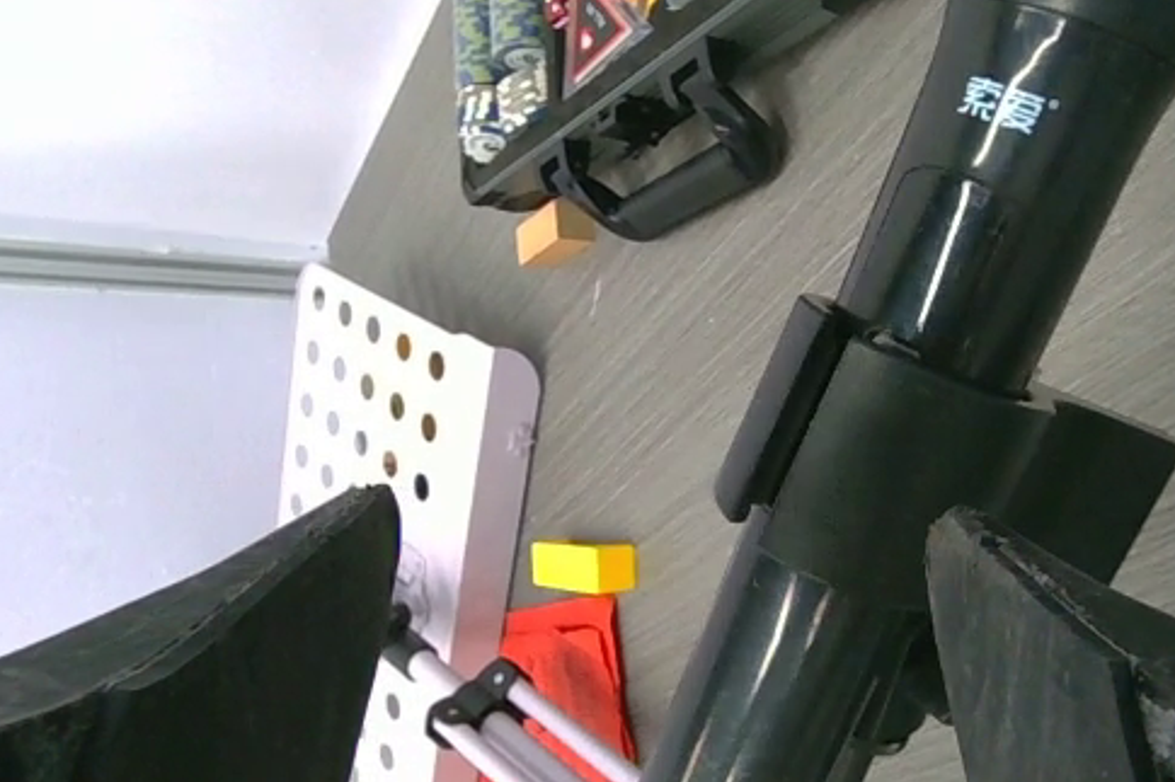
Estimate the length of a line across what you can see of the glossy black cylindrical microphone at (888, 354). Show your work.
Actual size: about 4.5 cm
Endpoints: (792, 315), (1041, 417)
Apparent size = sqrt((1041 - 792)^2 + (417 - 315)^2) = 269 px
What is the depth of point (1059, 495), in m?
0.202
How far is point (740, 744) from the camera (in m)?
0.189
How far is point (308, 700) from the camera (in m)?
0.117
